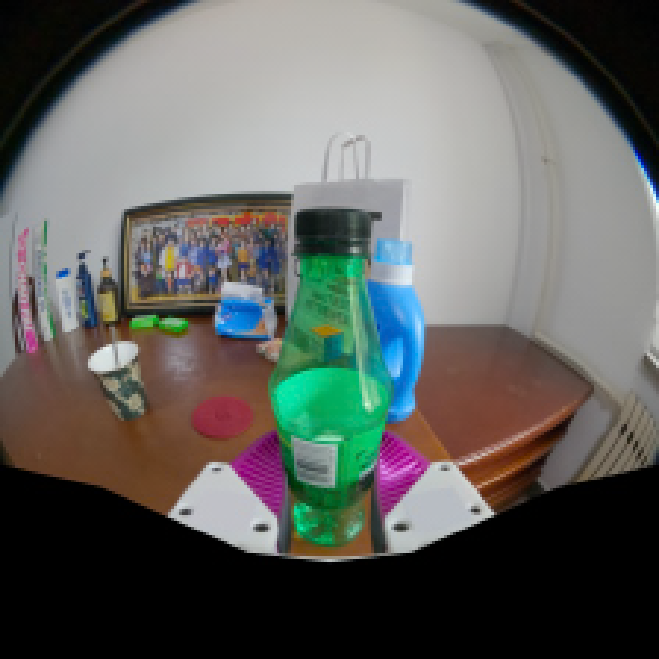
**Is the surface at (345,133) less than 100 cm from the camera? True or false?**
true

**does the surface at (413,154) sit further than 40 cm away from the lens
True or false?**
true

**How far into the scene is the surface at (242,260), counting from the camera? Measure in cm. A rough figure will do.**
70

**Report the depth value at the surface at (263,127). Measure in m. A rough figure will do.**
0.61

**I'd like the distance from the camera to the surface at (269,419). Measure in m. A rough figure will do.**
0.34

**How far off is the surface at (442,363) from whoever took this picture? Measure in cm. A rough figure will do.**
67

